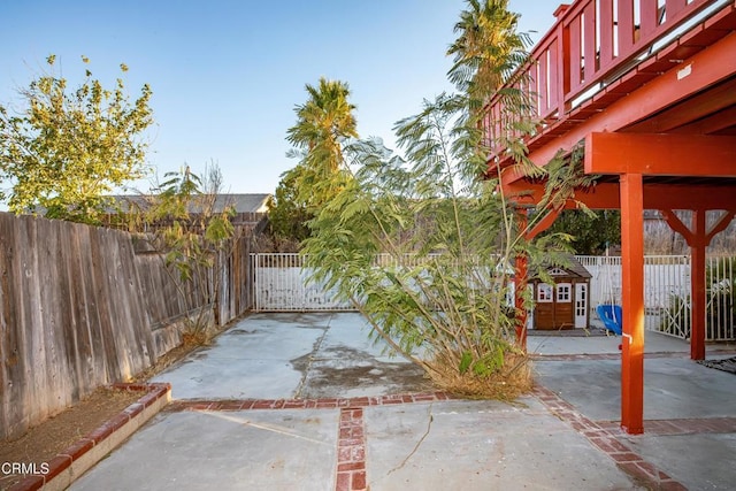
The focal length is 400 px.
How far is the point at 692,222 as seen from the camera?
5543mm

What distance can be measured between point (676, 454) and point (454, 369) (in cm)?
183

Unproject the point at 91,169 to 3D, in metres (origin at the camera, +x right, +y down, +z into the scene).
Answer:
(-5.77, -1.58, 8.41)

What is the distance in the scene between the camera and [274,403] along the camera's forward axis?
3.85m

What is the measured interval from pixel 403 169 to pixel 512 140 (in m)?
1.06

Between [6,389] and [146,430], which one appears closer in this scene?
[6,389]

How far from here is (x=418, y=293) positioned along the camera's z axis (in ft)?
13.8

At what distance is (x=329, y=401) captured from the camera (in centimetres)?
387

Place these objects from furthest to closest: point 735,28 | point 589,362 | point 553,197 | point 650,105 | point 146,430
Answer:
point 589,362 > point 553,197 > point 146,430 > point 650,105 > point 735,28

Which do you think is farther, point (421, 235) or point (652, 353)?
point (652, 353)

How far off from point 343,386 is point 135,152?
7.86m

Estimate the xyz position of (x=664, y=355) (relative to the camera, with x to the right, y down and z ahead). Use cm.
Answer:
(422, 157, 575)

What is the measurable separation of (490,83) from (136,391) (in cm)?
443

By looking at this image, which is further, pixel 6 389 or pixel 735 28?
pixel 6 389

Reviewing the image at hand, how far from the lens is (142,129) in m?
9.12

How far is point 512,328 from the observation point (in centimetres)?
497

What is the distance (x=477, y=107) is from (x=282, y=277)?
7548 millimetres

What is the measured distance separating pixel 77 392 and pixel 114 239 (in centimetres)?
170

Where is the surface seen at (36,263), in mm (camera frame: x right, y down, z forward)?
(-2630, 146, 3195)

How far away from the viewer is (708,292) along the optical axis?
22.2 feet

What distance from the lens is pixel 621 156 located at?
3.07 metres

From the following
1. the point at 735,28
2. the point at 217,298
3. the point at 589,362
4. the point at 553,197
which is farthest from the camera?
the point at 217,298

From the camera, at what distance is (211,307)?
714 cm
